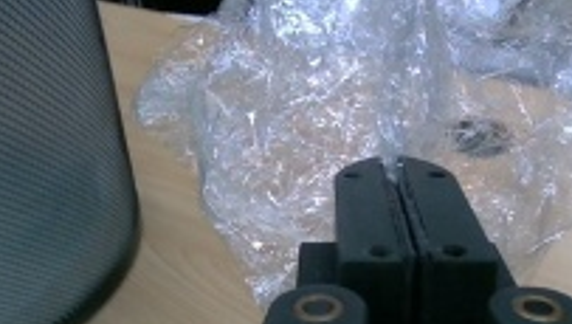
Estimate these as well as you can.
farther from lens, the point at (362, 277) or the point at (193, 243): the point at (193, 243)
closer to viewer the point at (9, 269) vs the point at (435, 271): the point at (435, 271)
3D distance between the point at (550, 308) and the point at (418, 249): 19 millimetres
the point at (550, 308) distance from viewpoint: 69 millimetres
